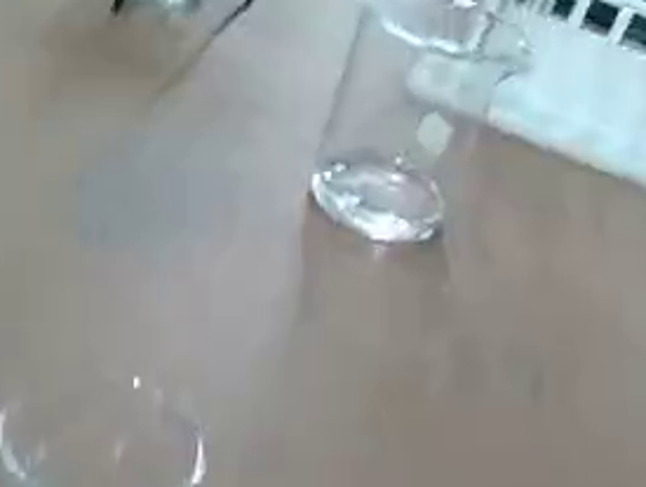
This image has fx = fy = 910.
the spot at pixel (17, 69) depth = 48.5 cm
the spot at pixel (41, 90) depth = 47.3 cm
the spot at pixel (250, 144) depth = 48.5 cm
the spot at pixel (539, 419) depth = 35.9 cm
